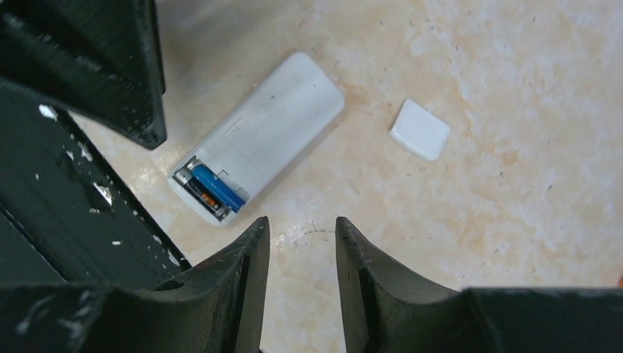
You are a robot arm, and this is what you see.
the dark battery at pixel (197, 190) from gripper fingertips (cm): 10.3
